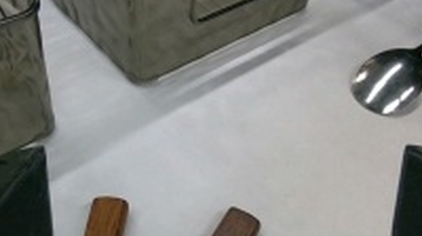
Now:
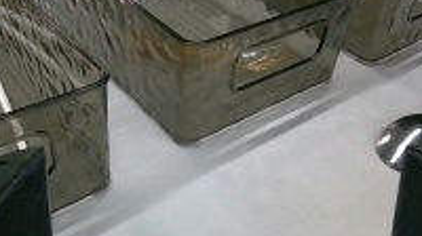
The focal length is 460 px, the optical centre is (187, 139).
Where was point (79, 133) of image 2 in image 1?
[14, 72]
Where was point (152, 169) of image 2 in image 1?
[103, 112]
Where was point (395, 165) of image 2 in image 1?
[371, 105]
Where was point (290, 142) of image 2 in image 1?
[258, 80]
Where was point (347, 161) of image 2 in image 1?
[319, 101]
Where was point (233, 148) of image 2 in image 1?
[194, 87]
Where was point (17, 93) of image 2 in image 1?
out of view
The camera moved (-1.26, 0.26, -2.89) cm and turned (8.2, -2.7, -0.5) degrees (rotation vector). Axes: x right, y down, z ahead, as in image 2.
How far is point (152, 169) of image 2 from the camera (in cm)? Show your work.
Match in image 1: (103, 112)
Lens distortion: small
Corrected for the turn = (103, 112) rotated by (-8.2, 2.7, 0.5) degrees = (125, 177)
Shift in x = 125 − 152 = -27 px
Pixels from centre = 125 − 187 = -62 px
Depth = (focal length × move right − pixels from centre × move ahead) / shift = (460 × (-1.26) − (-62) × (-2.89)) / (-27) = (-579.6 − 179.18) / (-27) = -758.78 / (-27) = 28.1 cm
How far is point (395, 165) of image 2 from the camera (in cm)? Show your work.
Match in image 1: (371, 105)
Lens distortion: small
Corrected for the turn = (371, 105) rotated by (-8.2, 2.7, 0.5) degrees = (397, 173)
Shift in y = 173 − 165 = 8 px, too small to triangulate
Depth by eye ≈ 29.2 cm
